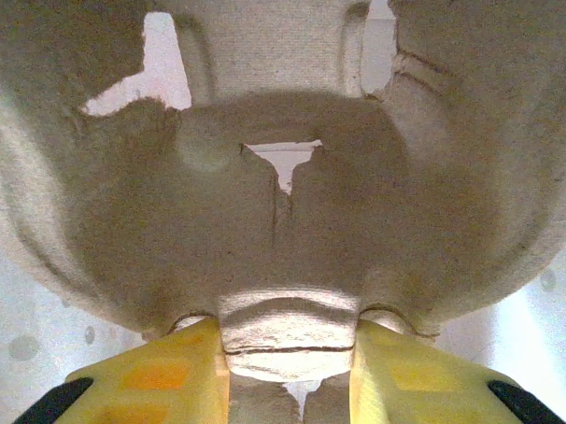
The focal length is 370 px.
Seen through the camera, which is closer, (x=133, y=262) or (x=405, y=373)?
(x=405, y=373)

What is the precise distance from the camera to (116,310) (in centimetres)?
9.3

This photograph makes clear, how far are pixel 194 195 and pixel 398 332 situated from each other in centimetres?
6.3

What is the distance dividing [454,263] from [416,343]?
2.4 centimetres

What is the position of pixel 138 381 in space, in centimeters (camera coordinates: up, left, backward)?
(-3.1, 2.6, -6.7)

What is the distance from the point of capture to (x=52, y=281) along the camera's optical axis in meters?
0.085

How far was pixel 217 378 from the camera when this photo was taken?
2.87 inches

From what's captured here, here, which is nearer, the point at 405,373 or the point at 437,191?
the point at 405,373

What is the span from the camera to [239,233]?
3.73 inches

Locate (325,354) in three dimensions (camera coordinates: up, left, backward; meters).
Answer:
(-0.033, -0.010, -0.086)

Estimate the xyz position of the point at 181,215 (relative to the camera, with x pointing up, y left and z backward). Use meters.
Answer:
(-0.001, 0.027, -0.098)

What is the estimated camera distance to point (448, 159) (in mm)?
88

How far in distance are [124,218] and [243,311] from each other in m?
0.041

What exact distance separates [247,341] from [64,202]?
0.053 meters

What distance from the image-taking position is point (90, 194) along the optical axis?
3.51 inches

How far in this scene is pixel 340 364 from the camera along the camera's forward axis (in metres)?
0.087

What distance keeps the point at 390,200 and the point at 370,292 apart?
0.082ft

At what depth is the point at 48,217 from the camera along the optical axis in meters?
0.081

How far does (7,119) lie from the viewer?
0.068 meters

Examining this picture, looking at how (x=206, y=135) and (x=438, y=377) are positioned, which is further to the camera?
(x=206, y=135)
